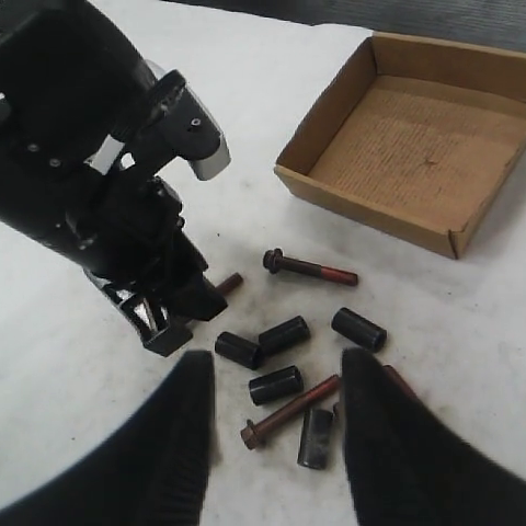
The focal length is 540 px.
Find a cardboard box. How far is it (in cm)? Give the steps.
Location: (365, 202)
Edges: (361, 222), (467, 45)
Apparent size = √((467 − 361)² + (222 − 45)²) = 206 px
Real size ≈ 15.7 cm
Depth = focal length × real size / apparent size = 540 × 15.7 / 206 = 41.2 cm
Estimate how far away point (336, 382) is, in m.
0.35
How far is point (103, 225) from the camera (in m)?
0.29
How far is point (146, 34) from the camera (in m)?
0.66
